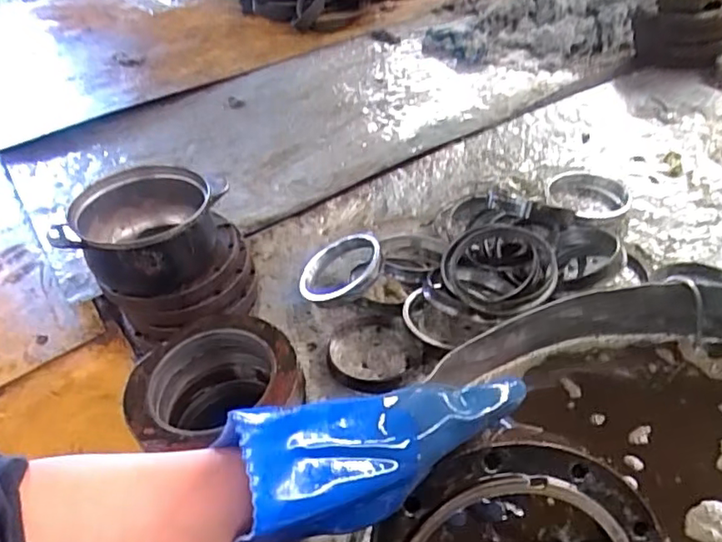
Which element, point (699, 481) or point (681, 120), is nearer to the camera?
point (699, 481)

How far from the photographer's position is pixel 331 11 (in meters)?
2.382

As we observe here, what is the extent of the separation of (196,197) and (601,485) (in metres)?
0.835

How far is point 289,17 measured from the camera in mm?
2416

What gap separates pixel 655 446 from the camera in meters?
0.524

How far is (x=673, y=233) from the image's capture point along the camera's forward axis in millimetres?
1178

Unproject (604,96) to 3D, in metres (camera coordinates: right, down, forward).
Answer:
(0.628, -0.452, 1.553)

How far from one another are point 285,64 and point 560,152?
1067 millimetres

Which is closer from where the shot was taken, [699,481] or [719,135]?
[699,481]

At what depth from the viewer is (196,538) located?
1.108ft

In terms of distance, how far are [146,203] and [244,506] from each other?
2.810ft

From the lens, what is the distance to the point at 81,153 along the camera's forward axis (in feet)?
5.868

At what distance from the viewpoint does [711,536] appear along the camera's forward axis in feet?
1.522

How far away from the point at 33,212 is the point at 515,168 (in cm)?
119.9

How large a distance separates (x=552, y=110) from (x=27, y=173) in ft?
4.884

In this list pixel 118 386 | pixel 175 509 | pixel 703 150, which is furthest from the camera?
pixel 703 150

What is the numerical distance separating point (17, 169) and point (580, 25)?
173.8 cm

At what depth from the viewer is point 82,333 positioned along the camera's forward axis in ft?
3.915

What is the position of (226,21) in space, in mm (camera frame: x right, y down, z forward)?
(-620, -1145, 2699)

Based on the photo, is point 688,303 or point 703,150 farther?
point 703,150

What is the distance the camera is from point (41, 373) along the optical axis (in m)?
1.122

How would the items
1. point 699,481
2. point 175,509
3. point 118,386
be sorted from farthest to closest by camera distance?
point 118,386, point 699,481, point 175,509

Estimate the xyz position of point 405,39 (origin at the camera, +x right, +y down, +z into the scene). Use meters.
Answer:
(0.156, -0.806, 2.069)
